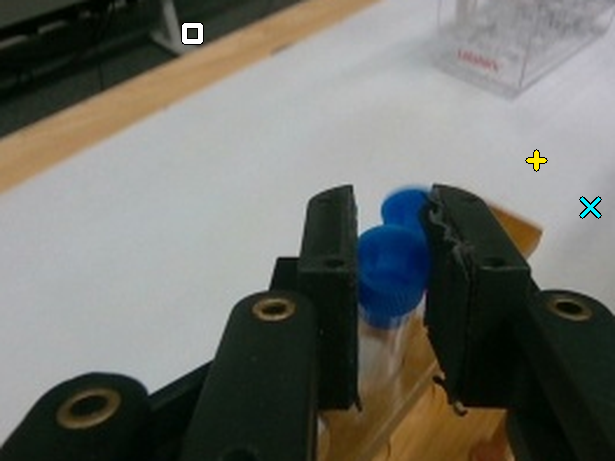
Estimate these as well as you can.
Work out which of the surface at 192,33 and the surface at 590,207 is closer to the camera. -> surface at 590,207
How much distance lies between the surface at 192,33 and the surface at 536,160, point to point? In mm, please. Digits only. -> 1839
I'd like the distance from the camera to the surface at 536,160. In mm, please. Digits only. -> 319
